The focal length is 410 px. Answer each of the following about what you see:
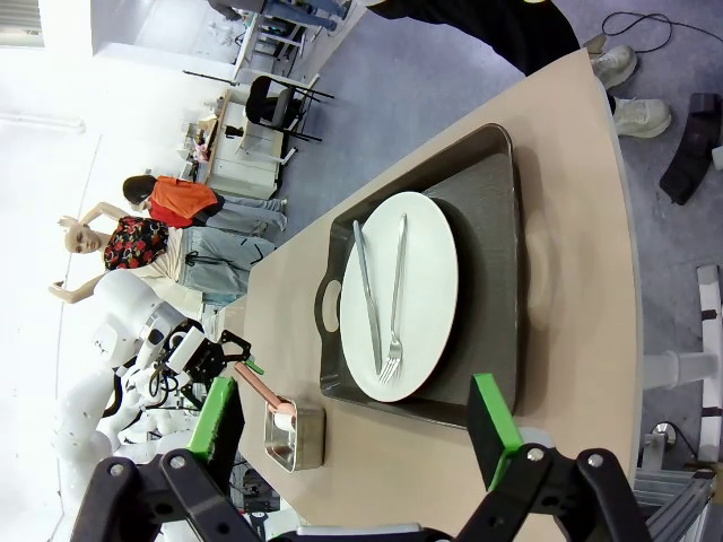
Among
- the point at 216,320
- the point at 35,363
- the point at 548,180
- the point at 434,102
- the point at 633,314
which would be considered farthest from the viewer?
the point at 35,363

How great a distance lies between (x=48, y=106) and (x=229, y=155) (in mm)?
2555

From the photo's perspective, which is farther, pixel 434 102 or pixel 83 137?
pixel 83 137

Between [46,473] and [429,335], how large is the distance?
4441 mm

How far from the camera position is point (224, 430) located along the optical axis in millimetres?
110

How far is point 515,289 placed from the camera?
33.4 cm

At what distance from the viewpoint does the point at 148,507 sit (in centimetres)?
8.0

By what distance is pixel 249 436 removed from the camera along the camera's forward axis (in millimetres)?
1081

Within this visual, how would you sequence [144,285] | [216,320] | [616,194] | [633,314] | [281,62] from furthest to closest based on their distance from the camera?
[281,62], [216,320], [144,285], [616,194], [633,314]

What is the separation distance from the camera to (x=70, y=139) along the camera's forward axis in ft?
12.59

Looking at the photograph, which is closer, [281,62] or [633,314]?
[633,314]

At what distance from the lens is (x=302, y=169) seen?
379.9cm

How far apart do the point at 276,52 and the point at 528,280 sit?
5.49m

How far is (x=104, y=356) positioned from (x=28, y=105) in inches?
202.46

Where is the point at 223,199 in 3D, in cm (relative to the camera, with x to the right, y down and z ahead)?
(-141.0, -79.2, 393.1)

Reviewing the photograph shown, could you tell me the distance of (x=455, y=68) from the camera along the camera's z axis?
1870mm

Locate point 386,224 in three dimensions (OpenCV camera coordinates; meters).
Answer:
(0.032, -0.072, 0.547)

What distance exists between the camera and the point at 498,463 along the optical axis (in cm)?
10.0

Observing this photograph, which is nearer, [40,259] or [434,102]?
[434,102]

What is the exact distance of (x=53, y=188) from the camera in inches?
142.76

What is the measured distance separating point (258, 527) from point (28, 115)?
17.410 ft

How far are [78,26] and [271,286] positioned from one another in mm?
4069

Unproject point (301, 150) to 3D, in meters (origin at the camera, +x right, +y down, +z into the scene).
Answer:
(-0.618, -1.270, 3.942)
